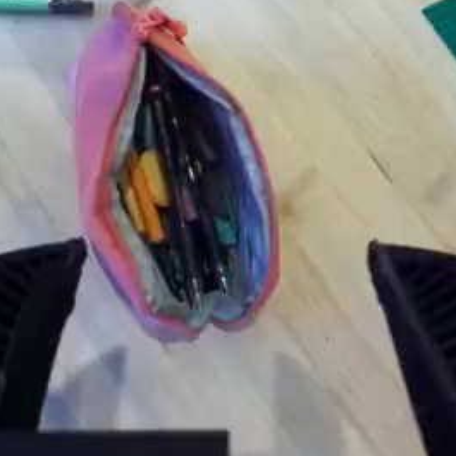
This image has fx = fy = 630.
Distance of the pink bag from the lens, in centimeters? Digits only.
41.8
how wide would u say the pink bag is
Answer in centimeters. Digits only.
11.3
